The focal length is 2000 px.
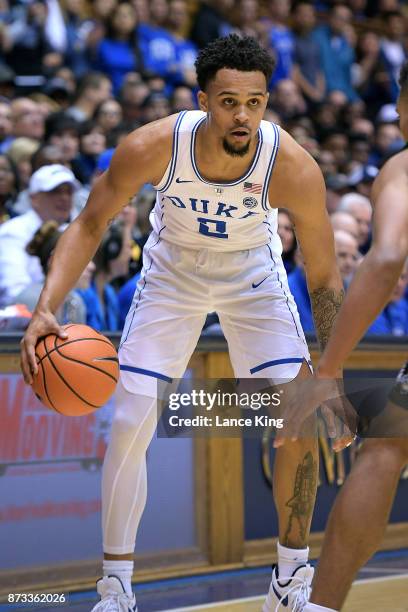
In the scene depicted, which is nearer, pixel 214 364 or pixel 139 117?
pixel 214 364

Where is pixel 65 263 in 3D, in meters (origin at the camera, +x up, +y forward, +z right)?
(0.18, 8.33, -0.58)

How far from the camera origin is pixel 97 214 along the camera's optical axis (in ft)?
27.8

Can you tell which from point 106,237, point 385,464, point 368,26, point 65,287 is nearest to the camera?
point 385,464

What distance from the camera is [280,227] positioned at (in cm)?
1394

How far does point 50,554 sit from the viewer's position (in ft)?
34.3

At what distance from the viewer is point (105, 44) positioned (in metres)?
21.5

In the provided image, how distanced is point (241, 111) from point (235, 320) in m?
1.17

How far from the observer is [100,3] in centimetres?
2172

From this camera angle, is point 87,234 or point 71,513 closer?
point 87,234

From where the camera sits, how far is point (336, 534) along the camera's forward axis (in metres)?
6.45

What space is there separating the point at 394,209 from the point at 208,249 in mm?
2602

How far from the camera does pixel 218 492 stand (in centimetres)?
1175

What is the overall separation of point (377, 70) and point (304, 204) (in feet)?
65.1

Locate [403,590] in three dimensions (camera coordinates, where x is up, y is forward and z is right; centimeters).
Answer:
(-146, 1027, 103)

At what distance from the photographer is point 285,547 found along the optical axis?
28.7ft

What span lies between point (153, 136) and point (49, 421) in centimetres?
270

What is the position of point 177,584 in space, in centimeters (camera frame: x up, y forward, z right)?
(-152, 1091, -14)

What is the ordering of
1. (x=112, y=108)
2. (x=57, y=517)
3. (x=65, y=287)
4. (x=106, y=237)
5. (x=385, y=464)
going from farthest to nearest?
(x=112, y=108) → (x=106, y=237) → (x=57, y=517) → (x=65, y=287) → (x=385, y=464)

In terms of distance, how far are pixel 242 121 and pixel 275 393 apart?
1293mm

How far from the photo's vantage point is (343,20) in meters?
27.5

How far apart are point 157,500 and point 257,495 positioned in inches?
40.3

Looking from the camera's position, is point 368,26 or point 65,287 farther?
point 368,26
